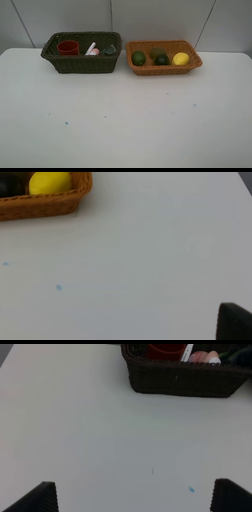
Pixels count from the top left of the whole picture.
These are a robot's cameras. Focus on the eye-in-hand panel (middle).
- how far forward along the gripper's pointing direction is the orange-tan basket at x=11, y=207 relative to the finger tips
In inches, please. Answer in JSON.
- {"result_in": 14.8}
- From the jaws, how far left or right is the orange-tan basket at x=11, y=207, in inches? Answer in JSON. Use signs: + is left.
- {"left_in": 5.5}
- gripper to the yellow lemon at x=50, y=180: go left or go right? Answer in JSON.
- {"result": "left"}
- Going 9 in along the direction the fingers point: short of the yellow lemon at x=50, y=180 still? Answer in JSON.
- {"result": true}
